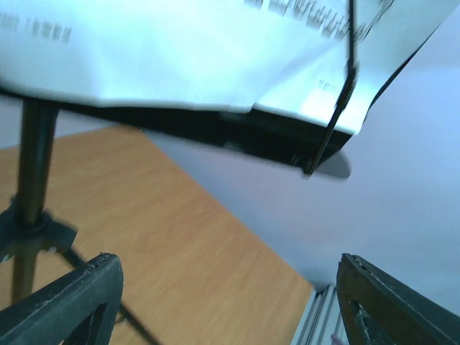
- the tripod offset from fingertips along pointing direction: 4.1 in
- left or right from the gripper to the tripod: left
